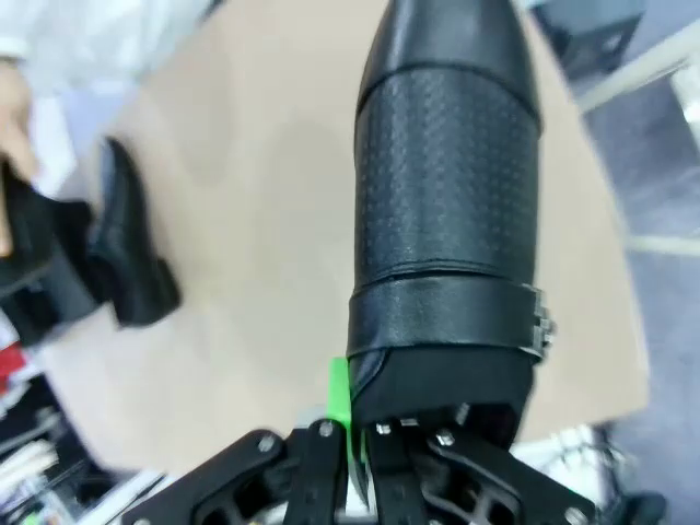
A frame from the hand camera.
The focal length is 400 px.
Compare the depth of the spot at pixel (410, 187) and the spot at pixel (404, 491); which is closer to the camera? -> The spot at pixel (404, 491)
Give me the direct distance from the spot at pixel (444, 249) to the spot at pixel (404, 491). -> 2.6 in
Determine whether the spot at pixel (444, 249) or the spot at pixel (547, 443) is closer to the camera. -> The spot at pixel (444, 249)
